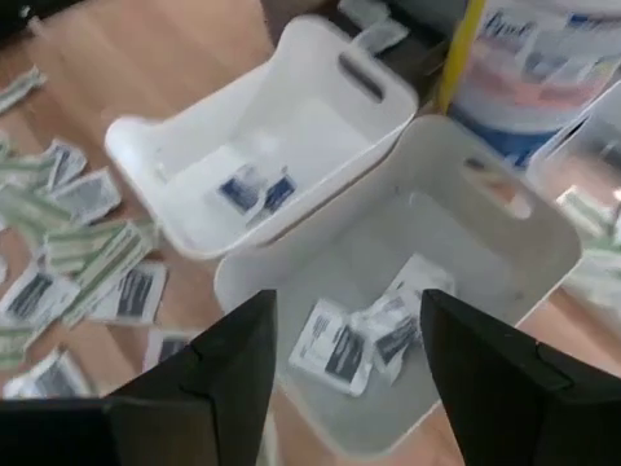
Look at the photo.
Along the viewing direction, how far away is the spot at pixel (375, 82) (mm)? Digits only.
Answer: 324
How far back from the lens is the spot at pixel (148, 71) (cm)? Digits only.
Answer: 43.2
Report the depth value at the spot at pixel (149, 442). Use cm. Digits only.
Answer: 4.1
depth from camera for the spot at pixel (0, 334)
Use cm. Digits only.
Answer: 31.3
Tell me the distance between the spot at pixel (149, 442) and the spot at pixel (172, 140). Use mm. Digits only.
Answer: 328
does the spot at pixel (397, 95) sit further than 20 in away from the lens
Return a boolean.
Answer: False
